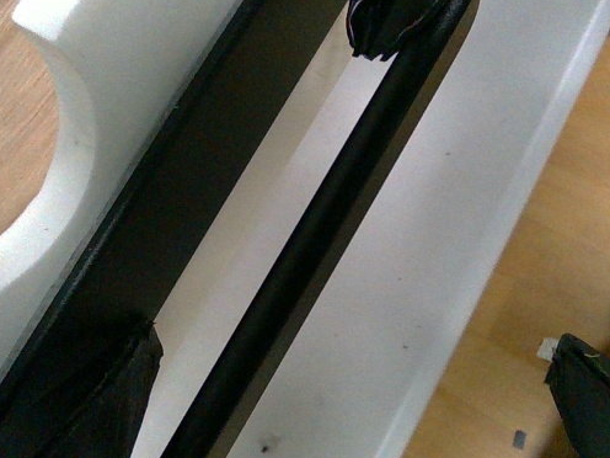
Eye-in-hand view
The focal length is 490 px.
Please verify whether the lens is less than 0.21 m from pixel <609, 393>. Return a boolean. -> true
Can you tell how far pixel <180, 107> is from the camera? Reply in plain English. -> I'd say 0.078 m.
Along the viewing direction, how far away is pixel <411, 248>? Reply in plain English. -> It's 0.268 m away.
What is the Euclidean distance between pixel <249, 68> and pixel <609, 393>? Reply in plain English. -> 0.083 m or so.
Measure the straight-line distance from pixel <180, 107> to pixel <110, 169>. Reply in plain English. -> Around 0.015 m.
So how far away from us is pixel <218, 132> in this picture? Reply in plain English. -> The depth is 0.088 m.
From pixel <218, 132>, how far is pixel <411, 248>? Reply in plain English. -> Around 0.197 m, point to point.
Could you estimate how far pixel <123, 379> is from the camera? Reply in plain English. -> It's roughly 0.085 m from the lens.
